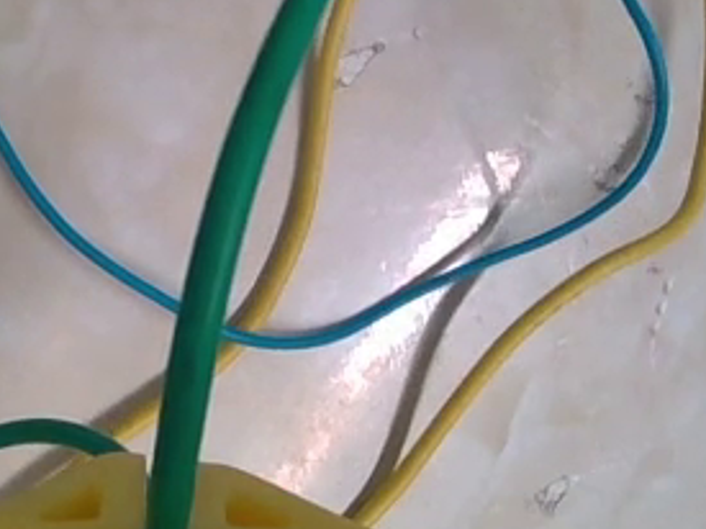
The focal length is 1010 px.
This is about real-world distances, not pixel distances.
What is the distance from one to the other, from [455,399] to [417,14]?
0.210 feet

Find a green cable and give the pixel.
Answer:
(250, 168)

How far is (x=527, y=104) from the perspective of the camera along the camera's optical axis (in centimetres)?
18.0

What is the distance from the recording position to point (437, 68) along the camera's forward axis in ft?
0.56

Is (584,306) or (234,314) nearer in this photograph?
(234,314)

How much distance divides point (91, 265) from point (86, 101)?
2.5 cm

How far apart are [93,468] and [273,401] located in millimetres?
74

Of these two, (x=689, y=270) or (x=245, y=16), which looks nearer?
(x=245, y=16)

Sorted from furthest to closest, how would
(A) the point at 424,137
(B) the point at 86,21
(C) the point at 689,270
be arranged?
1. (C) the point at 689,270
2. (A) the point at 424,137
3. (B) the point at 86,21

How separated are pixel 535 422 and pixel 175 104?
0.08 metres

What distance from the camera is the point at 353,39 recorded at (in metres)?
0.17

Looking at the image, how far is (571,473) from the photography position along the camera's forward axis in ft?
0.61

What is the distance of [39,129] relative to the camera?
0.474 feet

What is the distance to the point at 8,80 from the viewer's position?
14.2 cm

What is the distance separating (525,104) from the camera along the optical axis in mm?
179

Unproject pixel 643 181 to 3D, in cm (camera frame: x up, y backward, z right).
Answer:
(1.5, -19.0, 5.0)

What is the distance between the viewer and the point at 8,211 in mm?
143

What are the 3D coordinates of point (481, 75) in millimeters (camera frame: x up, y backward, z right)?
(32, -176, 21)
